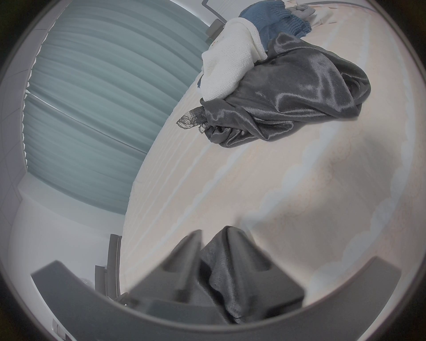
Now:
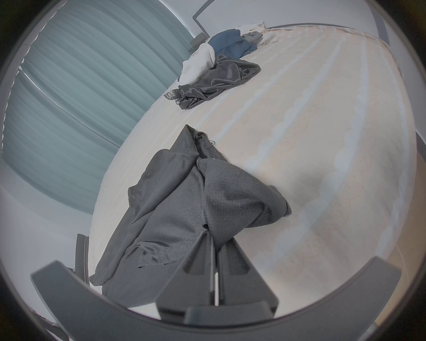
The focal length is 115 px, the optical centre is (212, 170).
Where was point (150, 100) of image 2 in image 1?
[172, 102]
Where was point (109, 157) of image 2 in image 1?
[137, 164]
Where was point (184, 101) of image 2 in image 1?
[214, 134]
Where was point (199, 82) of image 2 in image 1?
[240, 92]
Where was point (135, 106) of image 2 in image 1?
[156, 110]
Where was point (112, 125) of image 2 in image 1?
[136, 132]
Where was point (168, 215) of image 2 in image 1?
out of view
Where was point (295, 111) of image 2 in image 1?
out of view
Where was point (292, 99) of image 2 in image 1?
out of view
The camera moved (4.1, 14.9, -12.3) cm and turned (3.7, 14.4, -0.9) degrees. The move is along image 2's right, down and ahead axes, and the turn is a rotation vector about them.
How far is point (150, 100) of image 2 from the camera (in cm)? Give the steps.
In image 1: (172, 102)
Lens distortion: too large to triangulate
Depth by eye ≈ 117.7 cm
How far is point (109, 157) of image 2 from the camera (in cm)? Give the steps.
In image 1: (137, 164)
Lens distortion: too large to triangulate
Depth by eye ≈ 127.7 cm
